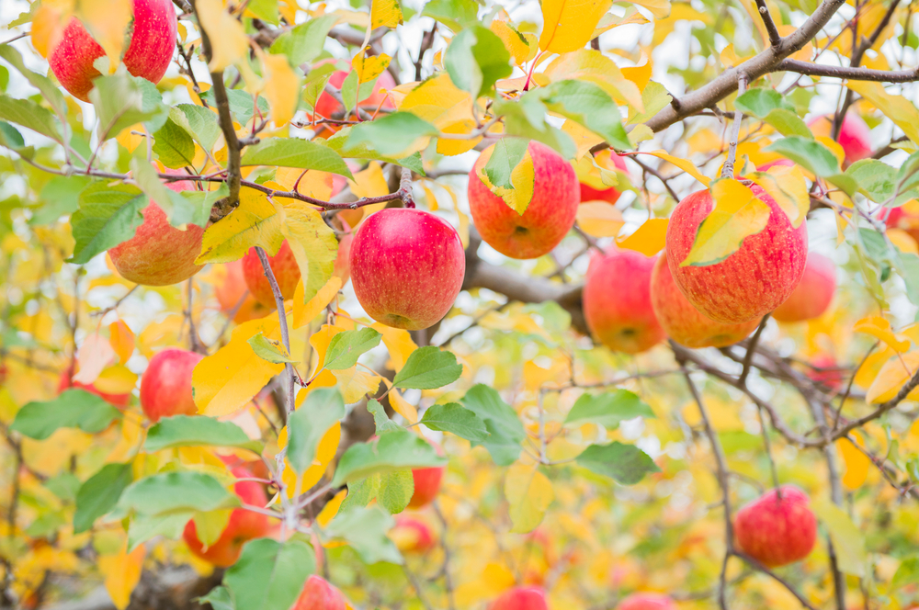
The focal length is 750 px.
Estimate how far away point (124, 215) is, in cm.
43.3
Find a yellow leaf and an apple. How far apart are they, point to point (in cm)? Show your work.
Yellow leaf: at (234, 370), depth ~ 51.4 cm
Apple: at (740, 269), depth ~ 51.5 cm
Difference across the image ~ 35.5 cm
Depth difference = 51.5 - 51.4 = 0.1 cm
Straight-line distance = sqrt(difference across the image**2 + depth difference**2) = sqrt(35.5**2 + 0.1**2) = 35.5 cm
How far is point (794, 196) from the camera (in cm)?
43.2
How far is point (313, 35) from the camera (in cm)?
42.1
